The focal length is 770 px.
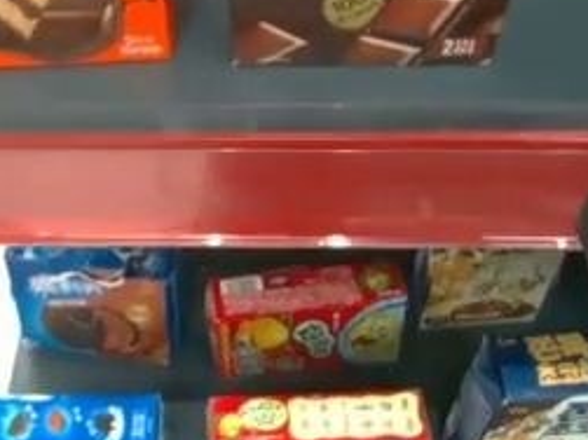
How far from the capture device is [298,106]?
0.25 meters

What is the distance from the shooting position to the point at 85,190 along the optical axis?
25.3 centimetres

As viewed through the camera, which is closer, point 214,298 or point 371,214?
point 371,214

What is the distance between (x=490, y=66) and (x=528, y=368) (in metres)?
0.27

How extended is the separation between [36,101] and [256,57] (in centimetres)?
7.5

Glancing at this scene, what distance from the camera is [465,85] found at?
261 mm

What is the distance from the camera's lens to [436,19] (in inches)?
10.03

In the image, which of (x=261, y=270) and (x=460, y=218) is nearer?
(x=460, y=218)

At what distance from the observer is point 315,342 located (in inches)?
24.23

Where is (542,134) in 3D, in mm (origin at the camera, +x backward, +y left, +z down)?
(-255, -79, -27)

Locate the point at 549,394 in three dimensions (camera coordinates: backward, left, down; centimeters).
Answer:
(-47.6, -15.3, 10.5)

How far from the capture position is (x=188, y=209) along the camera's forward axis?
259 millimetres

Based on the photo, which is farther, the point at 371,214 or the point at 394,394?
the point at 394,394

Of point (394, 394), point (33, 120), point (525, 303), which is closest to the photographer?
point (33, 120)

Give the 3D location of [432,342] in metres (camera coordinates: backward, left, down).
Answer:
(-0.664, -0.117, 0.104)

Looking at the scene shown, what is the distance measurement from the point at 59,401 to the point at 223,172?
0.33 meters

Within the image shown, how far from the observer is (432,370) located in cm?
64.8

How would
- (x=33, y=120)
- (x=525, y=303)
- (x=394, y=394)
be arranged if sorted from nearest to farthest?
(x=33, y=120), (x=394, y=394), (x=525, y=303)

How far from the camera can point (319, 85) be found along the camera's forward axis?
0.849ft

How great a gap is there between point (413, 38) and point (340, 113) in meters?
0.04

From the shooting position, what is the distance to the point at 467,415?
21.05 inches

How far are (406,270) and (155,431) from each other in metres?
0.24

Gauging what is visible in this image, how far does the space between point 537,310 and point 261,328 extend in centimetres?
24.2
